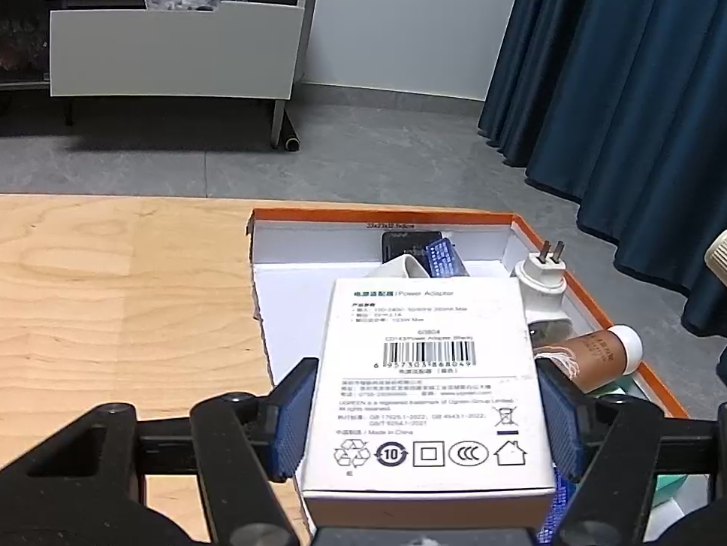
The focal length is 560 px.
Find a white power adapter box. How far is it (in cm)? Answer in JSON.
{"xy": [426, 392], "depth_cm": 12.4}
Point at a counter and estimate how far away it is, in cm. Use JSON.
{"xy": [17, 316], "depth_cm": 30.8}
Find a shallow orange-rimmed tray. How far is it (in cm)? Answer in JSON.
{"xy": [385, 215], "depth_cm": 44.5}
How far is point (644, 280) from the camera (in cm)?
138.5
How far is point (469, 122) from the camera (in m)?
2.03
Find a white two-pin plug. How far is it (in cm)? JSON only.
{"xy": [541, 277], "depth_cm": 38.8}
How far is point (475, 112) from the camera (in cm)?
207.1
